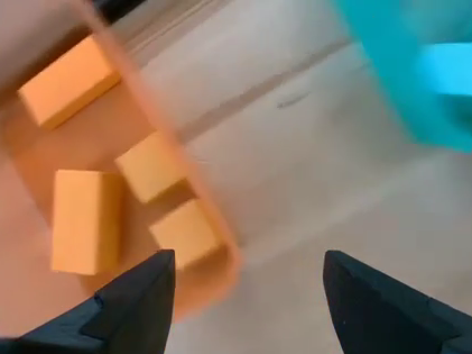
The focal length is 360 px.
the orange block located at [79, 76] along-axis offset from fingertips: 141mm
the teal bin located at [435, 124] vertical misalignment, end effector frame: 34mm up
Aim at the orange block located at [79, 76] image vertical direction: Up
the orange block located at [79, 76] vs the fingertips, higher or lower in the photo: Higher
